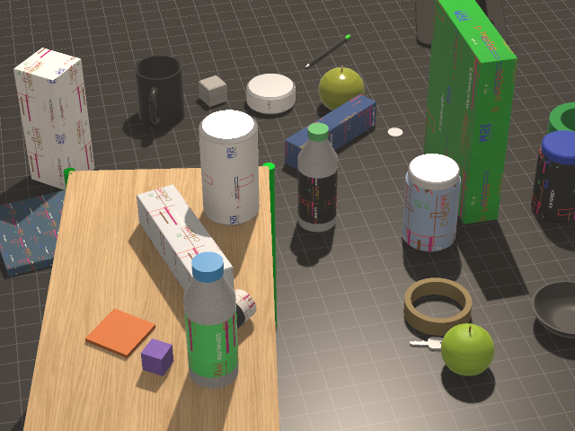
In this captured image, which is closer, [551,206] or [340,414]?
[340,414]

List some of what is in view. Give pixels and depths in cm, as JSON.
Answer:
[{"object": "mug", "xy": [160, 91], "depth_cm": 203.7}, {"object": "block", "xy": [157, 356], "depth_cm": 122.6}]

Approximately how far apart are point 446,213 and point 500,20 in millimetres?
709

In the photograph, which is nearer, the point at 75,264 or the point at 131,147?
the point at 75,264

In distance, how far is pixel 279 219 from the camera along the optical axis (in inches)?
74.02

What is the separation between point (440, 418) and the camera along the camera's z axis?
1.556m

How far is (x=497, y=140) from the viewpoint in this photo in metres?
1.783

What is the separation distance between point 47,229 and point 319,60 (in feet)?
2.168

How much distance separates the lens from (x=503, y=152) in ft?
5.903

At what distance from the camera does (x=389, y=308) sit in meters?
1.720

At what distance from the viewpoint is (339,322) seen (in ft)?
5.568

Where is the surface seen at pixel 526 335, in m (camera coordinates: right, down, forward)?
(0.327, 0.164, 1.675)

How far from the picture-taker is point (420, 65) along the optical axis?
2238 mm

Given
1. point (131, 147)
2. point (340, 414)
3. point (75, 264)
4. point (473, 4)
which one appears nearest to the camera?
point (75, 264)

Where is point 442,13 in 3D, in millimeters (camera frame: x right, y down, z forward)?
(230, -301, 1826)

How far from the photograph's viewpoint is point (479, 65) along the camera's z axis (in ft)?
5.584

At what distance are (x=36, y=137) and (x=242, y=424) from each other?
2.816 ft

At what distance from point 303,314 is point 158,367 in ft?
1.646
